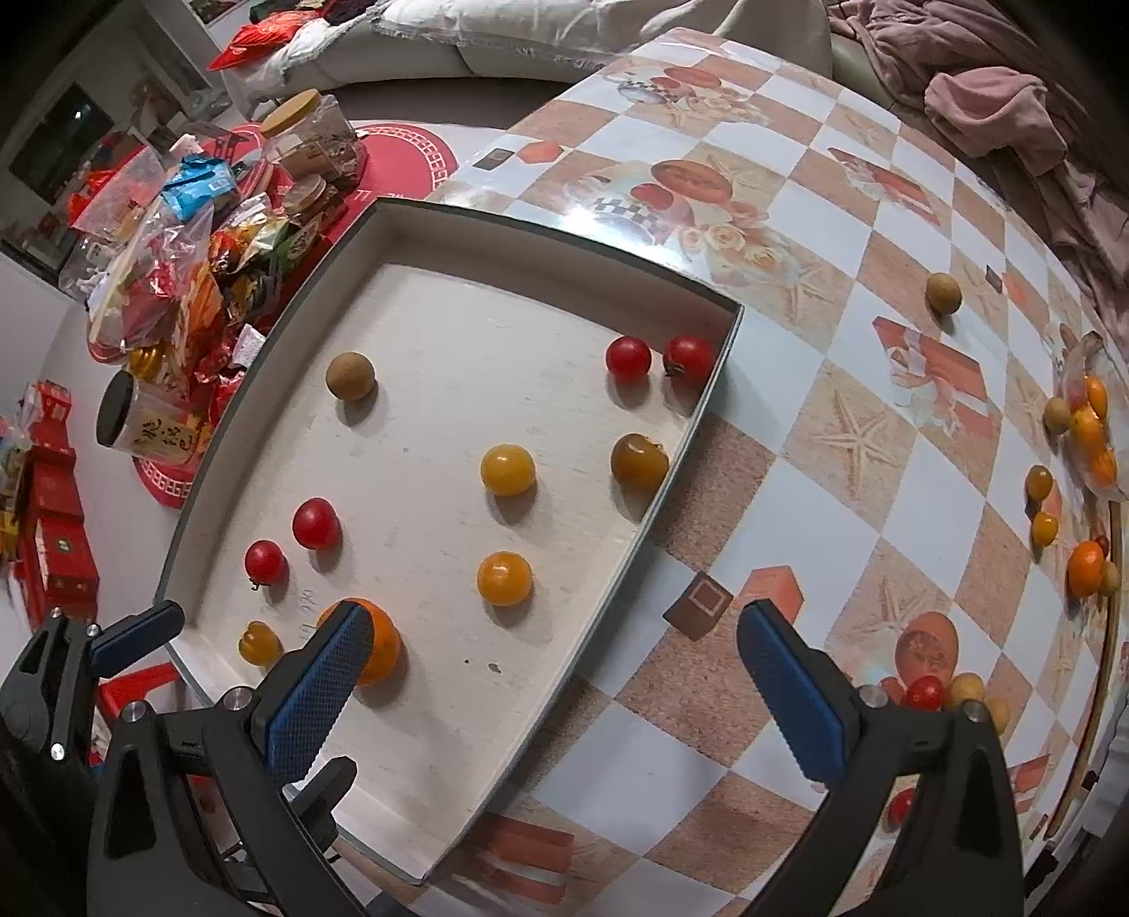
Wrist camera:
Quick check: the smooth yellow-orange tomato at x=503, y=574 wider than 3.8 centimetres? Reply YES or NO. NO
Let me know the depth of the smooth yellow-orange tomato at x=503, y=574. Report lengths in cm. 16 centimetres, roughly.
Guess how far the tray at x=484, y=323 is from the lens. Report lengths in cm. It's about 20 centimetres away.
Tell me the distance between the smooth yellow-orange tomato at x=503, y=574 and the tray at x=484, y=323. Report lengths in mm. Close to 123 millimetres.
